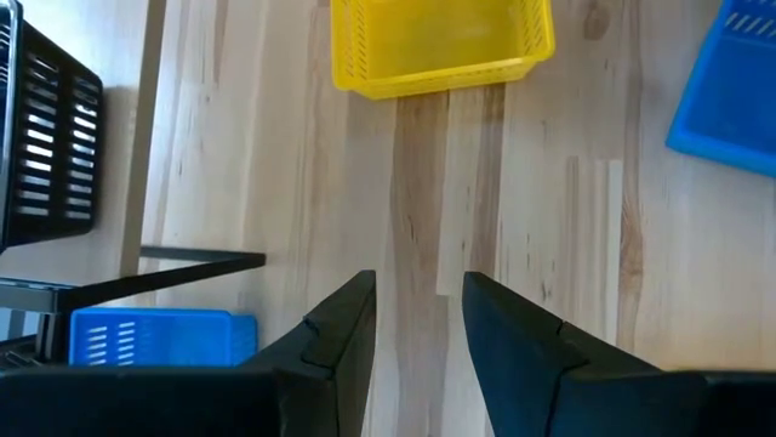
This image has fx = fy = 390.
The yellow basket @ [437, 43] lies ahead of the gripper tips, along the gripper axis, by 27.3 centimeters.
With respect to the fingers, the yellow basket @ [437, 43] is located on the right.
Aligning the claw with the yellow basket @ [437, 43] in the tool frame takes 2.9 centimeters right and 8.5 centimeters up.
